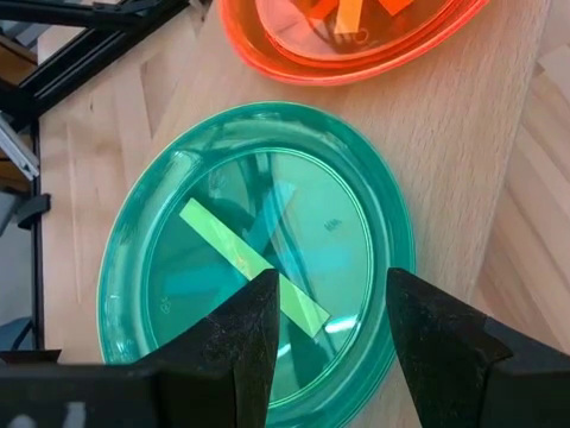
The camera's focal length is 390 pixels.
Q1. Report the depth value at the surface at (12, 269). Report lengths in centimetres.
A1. about 179.3 centimetres

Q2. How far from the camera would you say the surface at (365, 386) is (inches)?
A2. about 5.3 inches

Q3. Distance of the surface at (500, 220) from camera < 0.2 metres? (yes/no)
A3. no

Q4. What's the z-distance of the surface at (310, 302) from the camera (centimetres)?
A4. about 16.2 centimetres

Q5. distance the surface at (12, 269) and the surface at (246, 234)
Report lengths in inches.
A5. about 80.0 inches

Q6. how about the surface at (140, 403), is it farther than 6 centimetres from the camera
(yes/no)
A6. no

